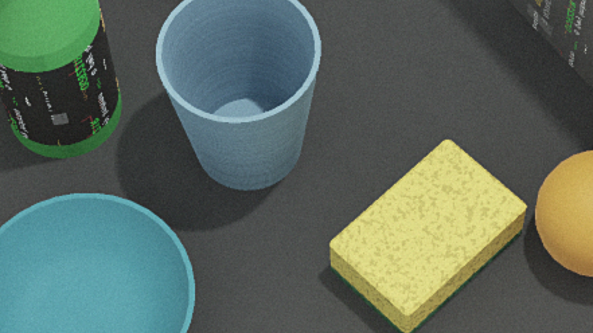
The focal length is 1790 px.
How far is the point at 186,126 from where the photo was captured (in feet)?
3.137

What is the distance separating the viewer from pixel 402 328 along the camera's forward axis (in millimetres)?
954

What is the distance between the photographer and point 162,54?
93.5 cm

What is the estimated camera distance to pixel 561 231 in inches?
36.96

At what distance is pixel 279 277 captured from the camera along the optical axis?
98.4 centimetres

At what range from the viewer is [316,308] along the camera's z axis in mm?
975

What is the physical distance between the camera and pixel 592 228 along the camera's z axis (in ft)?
3.051

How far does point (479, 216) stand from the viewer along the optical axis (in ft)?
3.146

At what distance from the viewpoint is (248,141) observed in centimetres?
93.9
